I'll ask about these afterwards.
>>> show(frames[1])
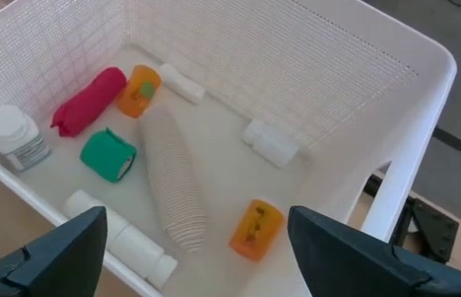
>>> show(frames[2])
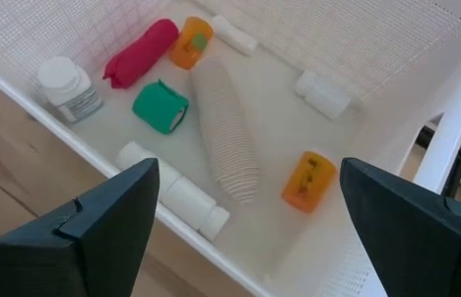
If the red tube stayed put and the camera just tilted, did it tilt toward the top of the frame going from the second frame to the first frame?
Yes.
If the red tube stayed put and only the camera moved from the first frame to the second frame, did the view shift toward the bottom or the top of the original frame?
The bottom.
